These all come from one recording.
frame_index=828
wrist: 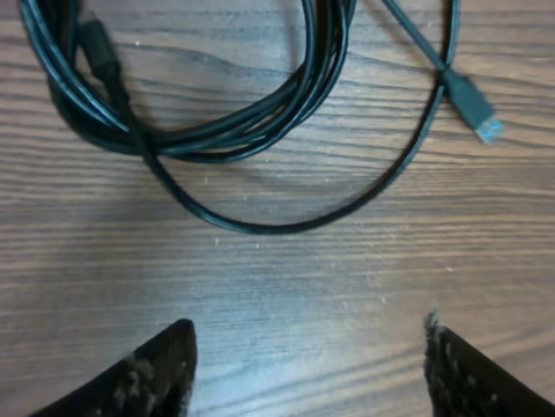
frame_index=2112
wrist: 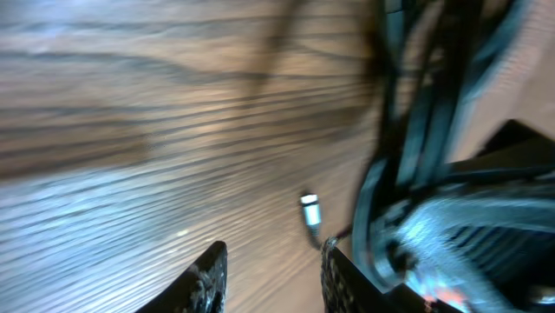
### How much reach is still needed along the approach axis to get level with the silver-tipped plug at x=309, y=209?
Something like 3.8 inches.

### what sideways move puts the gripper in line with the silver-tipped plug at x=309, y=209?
0.9 inches right to line up with the silver-tipped plug at x=309, y=209.

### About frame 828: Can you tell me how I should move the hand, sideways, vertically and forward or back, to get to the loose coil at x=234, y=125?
Head 1.4 inches left, 1.3 inches up and 3.7 inches forward.

